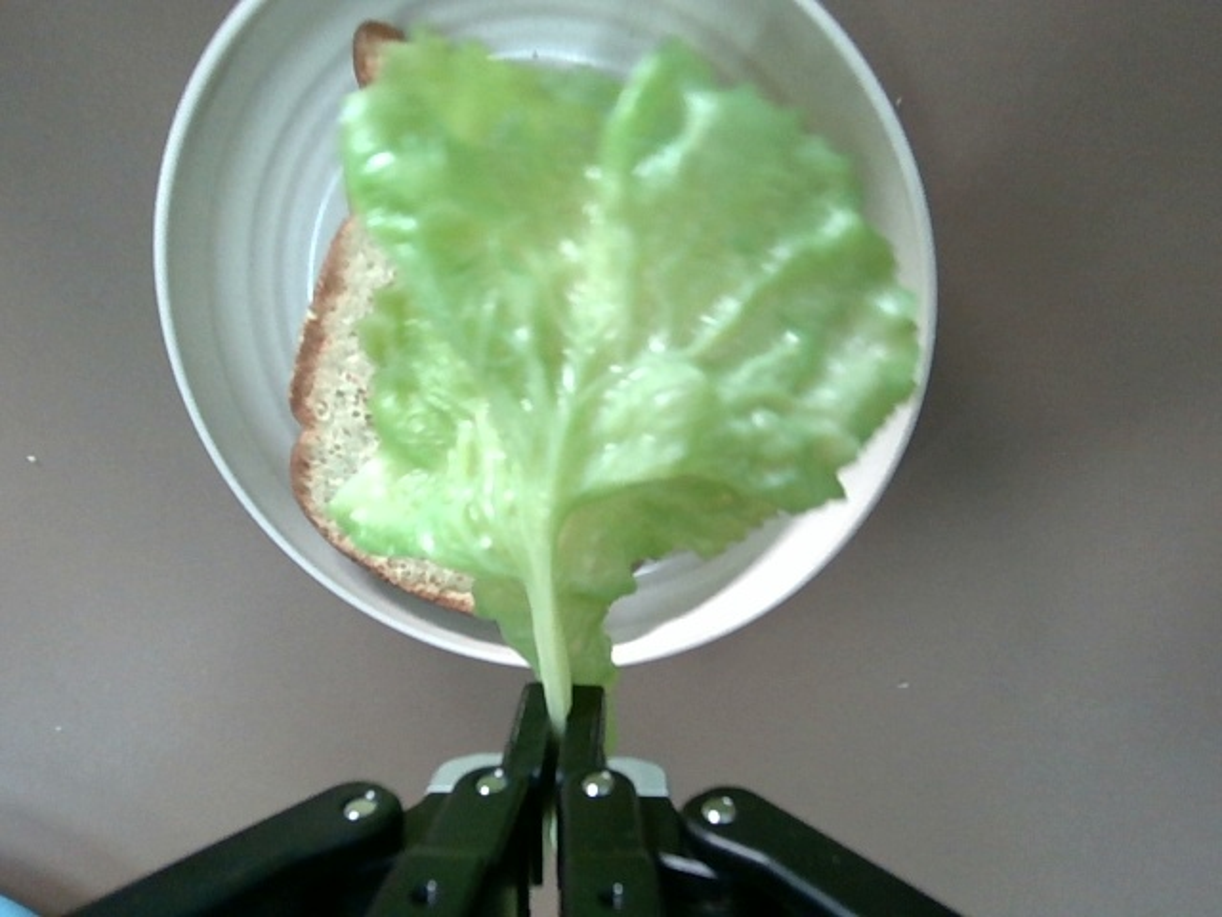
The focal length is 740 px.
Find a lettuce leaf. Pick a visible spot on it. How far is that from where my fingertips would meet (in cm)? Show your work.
Where the fingertips would meet: pixel (567, 730), depth ≈ 16.4 cm
Lettuce leaf: pixel (642, 333), depth ≈ 13.0 cm
Forward = object depth - fingertip depth = 13.0 - 16.4 = -3.4 cm
Right of the fingertips ≈ 1.5 cm
Down from the fingertips ≈ -8.2 cm
Straight-line distance = √(forward² + right² + down²) = √((-3.4)² + 1.5² + (-8.2)²) = 9.0 cm
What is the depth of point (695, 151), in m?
0.125
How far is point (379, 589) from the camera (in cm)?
22.4
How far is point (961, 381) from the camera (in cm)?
21.0
